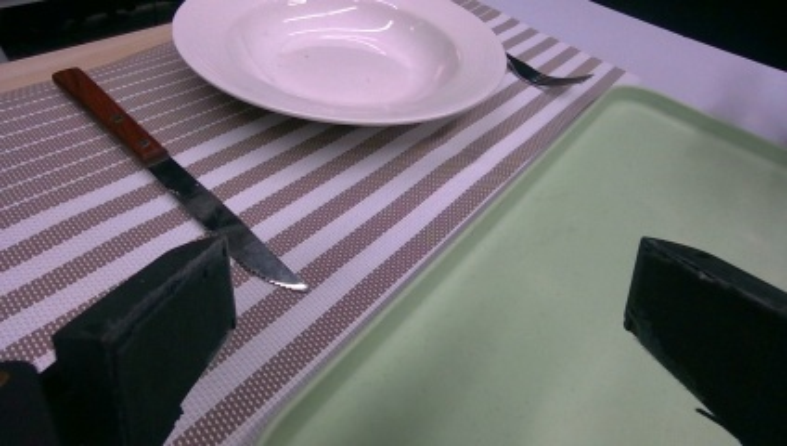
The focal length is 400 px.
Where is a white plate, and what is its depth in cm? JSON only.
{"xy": [368, 62], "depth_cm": 29.5}
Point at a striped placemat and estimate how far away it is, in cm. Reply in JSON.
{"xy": [357, 197], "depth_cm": 21.3}
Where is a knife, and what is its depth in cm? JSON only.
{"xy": [206, 209], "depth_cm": 19.1}
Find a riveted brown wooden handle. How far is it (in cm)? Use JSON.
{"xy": [73, 78], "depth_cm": 23.1}
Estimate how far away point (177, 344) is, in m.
0.065
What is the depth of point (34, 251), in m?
0.167
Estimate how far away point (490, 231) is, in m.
0.206
